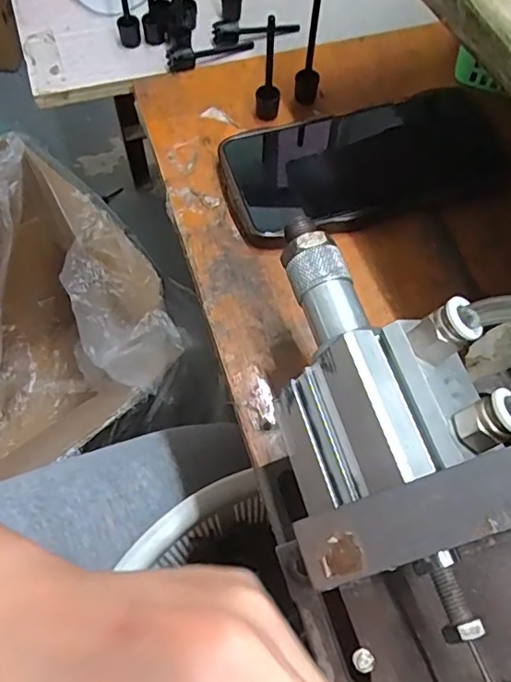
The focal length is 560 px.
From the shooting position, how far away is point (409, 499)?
0.154 m

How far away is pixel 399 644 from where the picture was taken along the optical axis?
0.203 meters

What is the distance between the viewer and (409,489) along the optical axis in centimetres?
15.5

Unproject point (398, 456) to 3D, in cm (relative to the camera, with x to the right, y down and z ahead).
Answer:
(4.1, 3.4, 16.3)

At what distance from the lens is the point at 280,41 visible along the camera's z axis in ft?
1.308

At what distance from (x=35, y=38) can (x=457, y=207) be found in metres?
0.306

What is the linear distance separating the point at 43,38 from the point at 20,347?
64.6 cm

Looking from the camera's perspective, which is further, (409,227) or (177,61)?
(177,61)

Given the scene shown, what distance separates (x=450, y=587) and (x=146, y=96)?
0.331 meters

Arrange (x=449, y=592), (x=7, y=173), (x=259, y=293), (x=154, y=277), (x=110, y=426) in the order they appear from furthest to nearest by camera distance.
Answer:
(x=7, y=173)
(x=154, y=277)
(x=110, y=426)
(x=259, y=293)
(x=449, y=592)

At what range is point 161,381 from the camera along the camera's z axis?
57.2 centimetres

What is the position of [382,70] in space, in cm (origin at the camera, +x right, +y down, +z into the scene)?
(8.6, -18.3, 38.2)

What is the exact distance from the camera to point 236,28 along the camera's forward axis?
1.269ft

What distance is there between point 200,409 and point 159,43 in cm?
37.5

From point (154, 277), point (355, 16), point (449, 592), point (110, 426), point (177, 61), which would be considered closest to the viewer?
point (449, 592)

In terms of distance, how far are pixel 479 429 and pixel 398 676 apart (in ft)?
0.334

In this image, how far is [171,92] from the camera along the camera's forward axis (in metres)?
0.367

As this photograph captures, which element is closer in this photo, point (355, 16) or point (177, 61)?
point (177, 61)

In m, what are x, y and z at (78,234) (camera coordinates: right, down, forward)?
(-0.211, -0.127, 0.668)

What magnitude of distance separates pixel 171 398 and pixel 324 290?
0.384 metres

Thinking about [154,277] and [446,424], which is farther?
[154,277]

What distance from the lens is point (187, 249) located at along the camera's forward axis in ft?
1.022

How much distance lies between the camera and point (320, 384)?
19.4 centimetres
